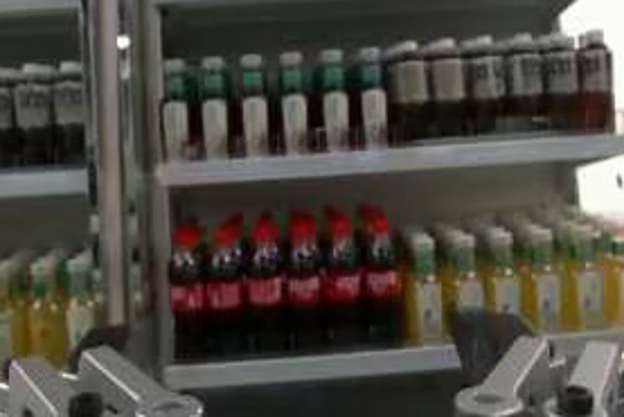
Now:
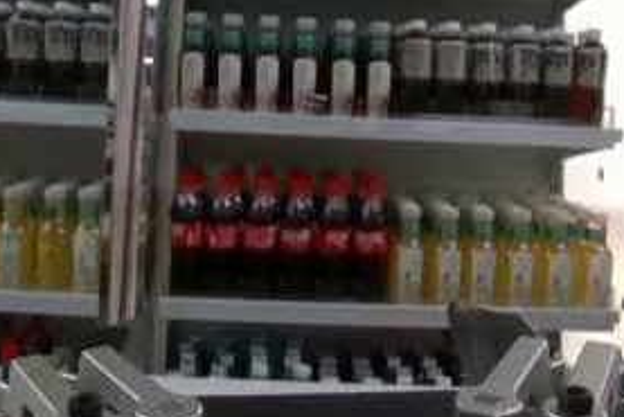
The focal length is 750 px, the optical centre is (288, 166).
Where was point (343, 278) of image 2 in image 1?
[359, 324]
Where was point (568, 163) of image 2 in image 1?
[584, 174]
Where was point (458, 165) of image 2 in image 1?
[468, 190]
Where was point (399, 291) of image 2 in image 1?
[420, 332]
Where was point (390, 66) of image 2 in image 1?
[384, 93]
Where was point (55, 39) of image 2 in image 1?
[26, 104]
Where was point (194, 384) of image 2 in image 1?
out of view
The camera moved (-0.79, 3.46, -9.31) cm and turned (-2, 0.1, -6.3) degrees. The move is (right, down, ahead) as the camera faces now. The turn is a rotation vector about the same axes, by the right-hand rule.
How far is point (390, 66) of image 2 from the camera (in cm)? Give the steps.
In image 1: (384, 93)
Lens distortion: small
Without the rotation = (384, 93) rotated by (2, -0.1, 6.3) degrees = (392, 78)
Shift in y = 78 - 66 = 12 px
Pixels from centre = 78 - 166 = -88 px
Depth = (focal length * move down - pixels from centre * move ahead) / shift = (750 * 3.46 - (-88) * (-9.31)) / 12 = (2595 - 819.28) / 12 = 1775.72 / 12 = 148.0 cm
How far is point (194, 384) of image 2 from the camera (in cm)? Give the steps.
In image 1: out of view, so can't triangulate
Estimated depth ≈ 68.8 cm
